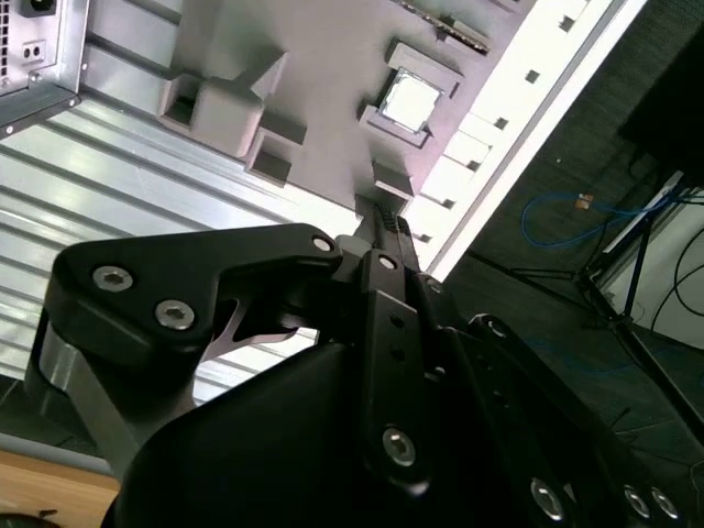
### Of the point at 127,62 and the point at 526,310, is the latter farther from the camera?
yes

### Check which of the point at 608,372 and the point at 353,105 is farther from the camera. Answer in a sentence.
The point at 608,372 is further away.

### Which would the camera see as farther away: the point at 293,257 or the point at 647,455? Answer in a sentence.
The point at 647,455 is more distant.

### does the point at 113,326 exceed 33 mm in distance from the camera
yes

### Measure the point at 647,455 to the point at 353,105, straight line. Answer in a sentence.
They're about 2450 mm apart.

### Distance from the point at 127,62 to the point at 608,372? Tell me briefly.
Close to 1931 mm.

